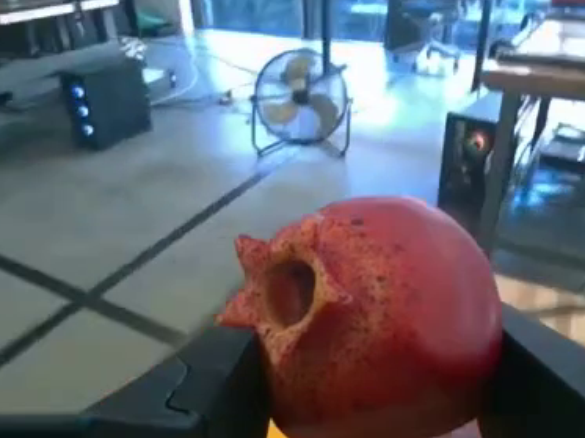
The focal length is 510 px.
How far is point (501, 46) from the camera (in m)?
1.712
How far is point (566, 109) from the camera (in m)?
2.906
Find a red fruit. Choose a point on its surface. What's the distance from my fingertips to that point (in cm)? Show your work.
Where the fingertips would meet: pixel (376, 314), depth ≈ 11.0 cm
Red fruit: pixel (366, 300), depth ≈ 7.6 cm
Ahead = object depth - fingertip depth = 7.6 - 11.0 = -3.4 cm
Right of the fingertips ≈ -0.5 cm
Down from the fingertips ≈ -0.8 cm
Total distance = √(ahead² + right² + down²) = √((-3.4)² + (-0.5)² + (-0.8)²) = 3.5 cm
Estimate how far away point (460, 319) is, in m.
0.077
